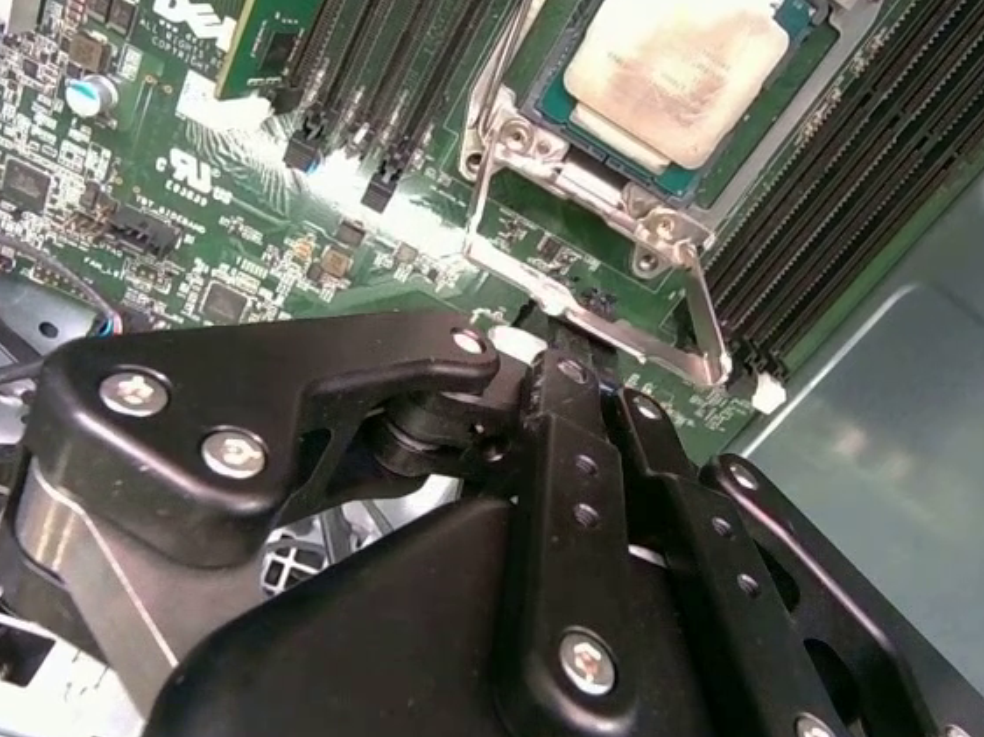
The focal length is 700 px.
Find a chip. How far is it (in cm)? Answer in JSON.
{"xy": [23, 188], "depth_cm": 18.5}
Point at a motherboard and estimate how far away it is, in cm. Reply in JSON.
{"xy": [678, 147], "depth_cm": 17.4}
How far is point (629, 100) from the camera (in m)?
0.168
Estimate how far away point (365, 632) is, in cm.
6.1
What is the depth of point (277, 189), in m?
0.187
